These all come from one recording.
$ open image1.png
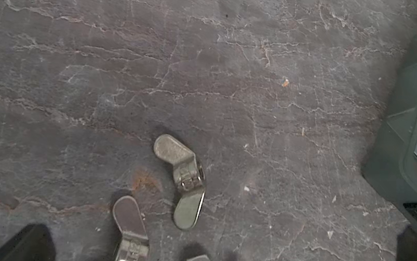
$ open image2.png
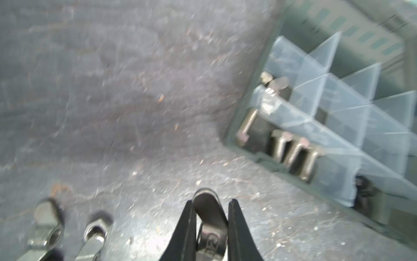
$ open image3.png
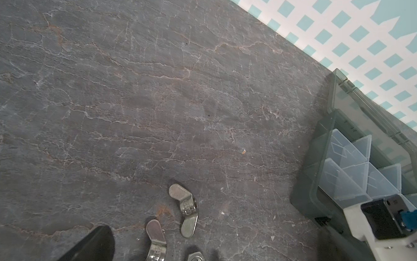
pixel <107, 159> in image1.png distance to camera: 22.4 cm.
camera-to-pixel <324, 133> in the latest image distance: 35.0 cm.
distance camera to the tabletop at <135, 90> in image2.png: 18.4 cm.
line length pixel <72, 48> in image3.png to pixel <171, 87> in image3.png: 13.3 cm.
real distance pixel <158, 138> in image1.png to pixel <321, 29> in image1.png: 19.4 cm.
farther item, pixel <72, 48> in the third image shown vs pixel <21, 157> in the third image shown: Pixel <72, 48> in the third image shown.
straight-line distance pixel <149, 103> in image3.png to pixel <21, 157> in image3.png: 13.9 cm.
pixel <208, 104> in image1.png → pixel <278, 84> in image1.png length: 6.9 cm.
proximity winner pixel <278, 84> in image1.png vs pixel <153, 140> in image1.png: Pixel <153, 140> in image1.png.
